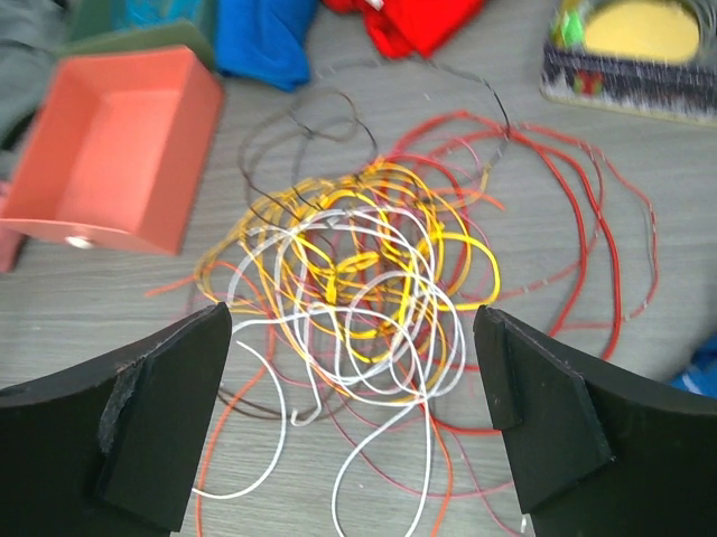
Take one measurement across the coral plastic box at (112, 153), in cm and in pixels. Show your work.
Actual size ≈ 20.7 cm
Edge pixels: (86, 247), (142, 52)
Apparent size = √((142 - 86)² + (247 - 52)²) = 203 px
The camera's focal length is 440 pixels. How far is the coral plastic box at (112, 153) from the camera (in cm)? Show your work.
Depth = focal length · actual size / apparent size = 440 · 20.7 / 203 = 44.9 cm
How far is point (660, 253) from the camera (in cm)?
30.3
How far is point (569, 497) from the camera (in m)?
0.087
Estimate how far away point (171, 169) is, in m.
0.405
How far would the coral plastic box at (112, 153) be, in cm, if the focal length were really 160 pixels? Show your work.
Depth = focal length · actual size / apparent size = 160 · 20.7 / 203 = 16.3 cm
